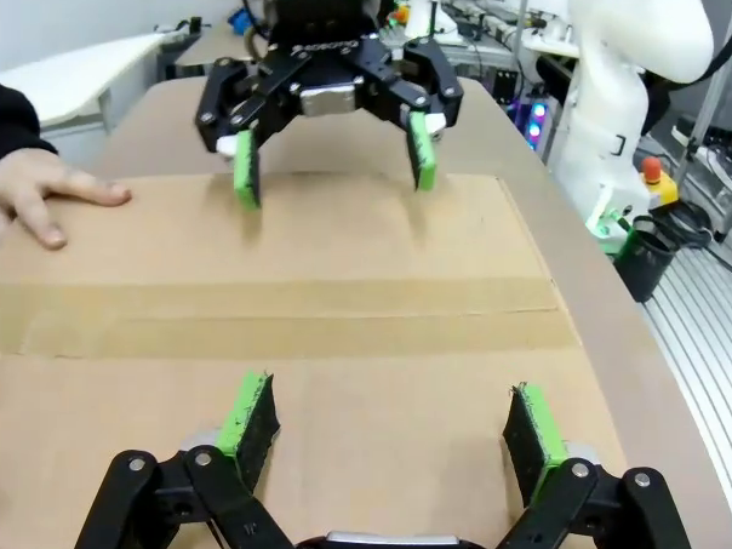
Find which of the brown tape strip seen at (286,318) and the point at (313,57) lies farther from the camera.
point at (313,57)

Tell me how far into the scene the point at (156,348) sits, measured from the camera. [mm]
177

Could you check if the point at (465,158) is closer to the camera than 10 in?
no

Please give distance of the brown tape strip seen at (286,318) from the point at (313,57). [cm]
15.6

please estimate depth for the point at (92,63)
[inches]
34.0

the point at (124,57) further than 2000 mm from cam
no

